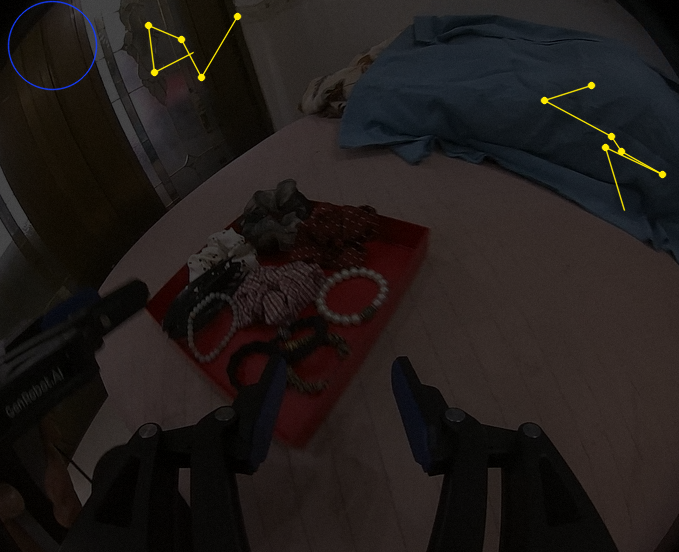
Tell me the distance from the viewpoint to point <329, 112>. 648 millimeters
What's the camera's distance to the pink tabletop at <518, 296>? 232 millimeters
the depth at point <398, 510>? 129 millimeters
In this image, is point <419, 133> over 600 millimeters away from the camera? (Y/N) N
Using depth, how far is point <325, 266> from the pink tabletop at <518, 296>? 208 millimeters
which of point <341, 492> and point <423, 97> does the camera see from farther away point <423, 97>
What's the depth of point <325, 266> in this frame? 287 millimeters
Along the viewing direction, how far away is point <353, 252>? 282 millimeters
